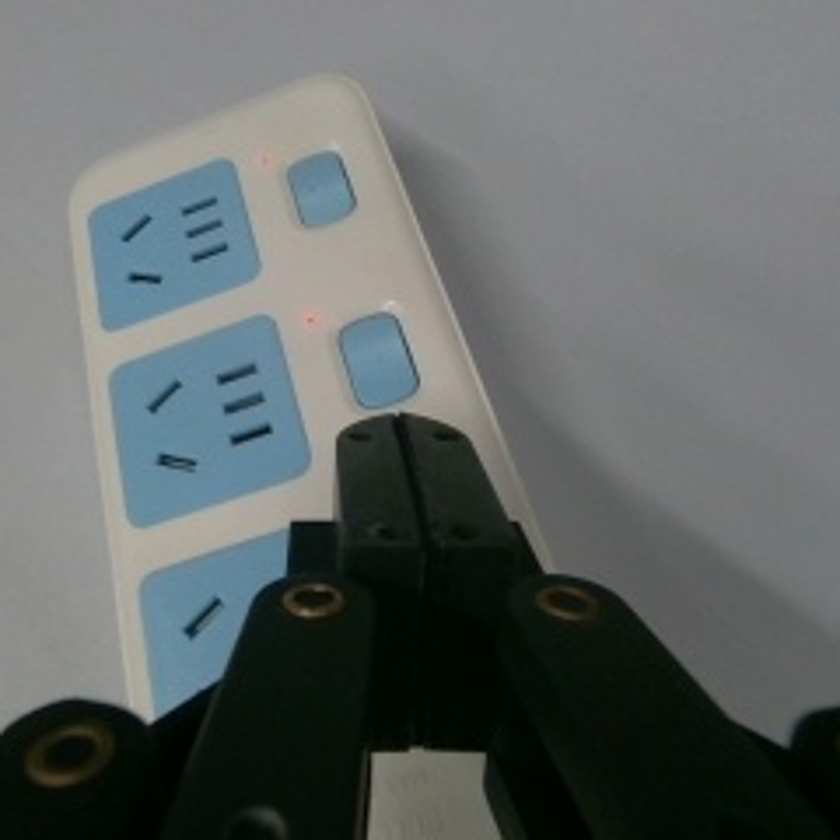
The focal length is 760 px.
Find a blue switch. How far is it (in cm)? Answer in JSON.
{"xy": [316, 176], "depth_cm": 15.4}
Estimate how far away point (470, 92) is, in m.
0.19
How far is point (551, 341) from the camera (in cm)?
15.8
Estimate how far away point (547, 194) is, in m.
0.17
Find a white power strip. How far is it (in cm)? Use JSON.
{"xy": [271, 323], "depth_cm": 14.1}
